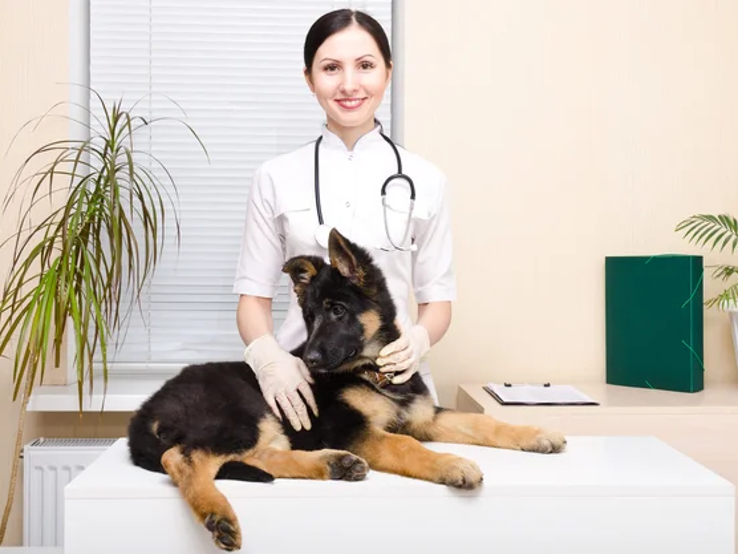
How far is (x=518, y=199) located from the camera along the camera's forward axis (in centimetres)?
299

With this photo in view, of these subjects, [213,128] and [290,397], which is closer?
[290,397]

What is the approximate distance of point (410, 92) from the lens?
2.97m

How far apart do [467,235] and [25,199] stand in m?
1.76

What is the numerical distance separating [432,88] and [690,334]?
52.8 inches

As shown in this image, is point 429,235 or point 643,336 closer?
point 429,235

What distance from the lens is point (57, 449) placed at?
2736 millimetres

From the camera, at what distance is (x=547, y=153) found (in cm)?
299

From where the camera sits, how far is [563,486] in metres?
1.18

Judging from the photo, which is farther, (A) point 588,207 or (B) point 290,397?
(A) point 588,207

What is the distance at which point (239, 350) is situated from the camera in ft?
10.2

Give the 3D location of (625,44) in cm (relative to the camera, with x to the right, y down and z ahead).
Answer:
(103, -93, 299)

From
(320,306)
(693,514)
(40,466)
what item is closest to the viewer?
(693,514)

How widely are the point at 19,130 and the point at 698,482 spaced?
2720mm

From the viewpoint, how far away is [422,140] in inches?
117

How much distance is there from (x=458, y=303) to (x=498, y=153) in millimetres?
621

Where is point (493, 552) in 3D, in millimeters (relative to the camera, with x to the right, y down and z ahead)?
(198, 439, 1192)

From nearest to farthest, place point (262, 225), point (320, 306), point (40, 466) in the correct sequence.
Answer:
point (320, 306)
point (262, 225)
point (40, 466)

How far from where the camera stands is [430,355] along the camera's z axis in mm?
2971

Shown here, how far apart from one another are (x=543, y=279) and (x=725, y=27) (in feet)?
4.10

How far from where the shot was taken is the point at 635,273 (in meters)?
2.79

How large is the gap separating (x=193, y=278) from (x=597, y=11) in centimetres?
196

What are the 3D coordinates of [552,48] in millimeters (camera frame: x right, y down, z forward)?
(734, -912, 2982)
